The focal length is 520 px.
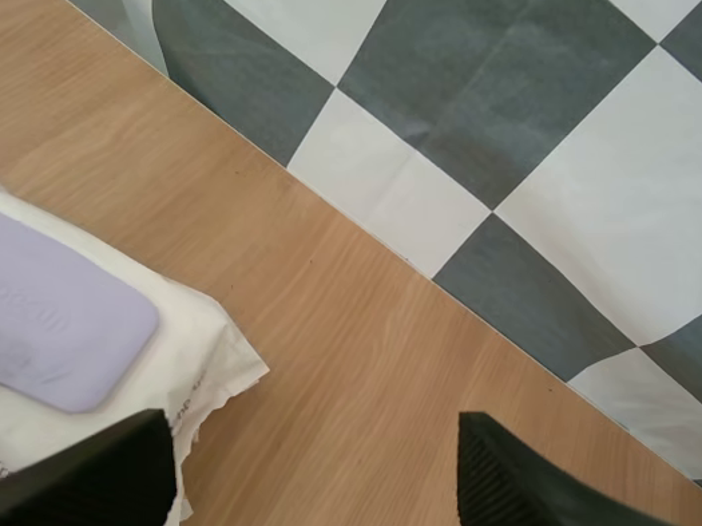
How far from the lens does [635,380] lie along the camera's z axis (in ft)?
1.350

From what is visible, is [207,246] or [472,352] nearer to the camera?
[207,246]

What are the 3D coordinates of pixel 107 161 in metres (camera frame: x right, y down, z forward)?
(-0.172, -0.072, 0.377)

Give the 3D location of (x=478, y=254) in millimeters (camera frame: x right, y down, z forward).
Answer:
(105, -6, 423)

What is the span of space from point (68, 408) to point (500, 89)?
31.5cm

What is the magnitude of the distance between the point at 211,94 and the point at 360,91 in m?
0.128

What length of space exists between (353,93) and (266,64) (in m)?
0.072

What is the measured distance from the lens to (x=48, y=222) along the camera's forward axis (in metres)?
0.265

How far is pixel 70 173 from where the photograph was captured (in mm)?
361

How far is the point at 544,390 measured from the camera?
0.435 m

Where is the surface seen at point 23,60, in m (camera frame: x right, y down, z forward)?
(-0.236, -0.146, 0.391)

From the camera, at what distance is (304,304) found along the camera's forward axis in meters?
0.382

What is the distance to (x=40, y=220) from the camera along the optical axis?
0.263 meters

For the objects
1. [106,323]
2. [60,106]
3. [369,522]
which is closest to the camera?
[106,323]

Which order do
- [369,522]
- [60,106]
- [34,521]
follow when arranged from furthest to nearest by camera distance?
[60,106], [369,522], [34,521]

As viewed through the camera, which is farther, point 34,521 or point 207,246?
point 207,246

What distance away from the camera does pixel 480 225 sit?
41.0 centimetres

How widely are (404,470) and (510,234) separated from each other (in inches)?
7.66

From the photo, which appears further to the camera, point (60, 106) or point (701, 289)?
point (60, 106)

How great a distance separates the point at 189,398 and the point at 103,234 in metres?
0.151

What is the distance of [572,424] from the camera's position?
42.7cm

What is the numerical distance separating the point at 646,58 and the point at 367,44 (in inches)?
7.23

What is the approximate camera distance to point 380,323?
0.401 m
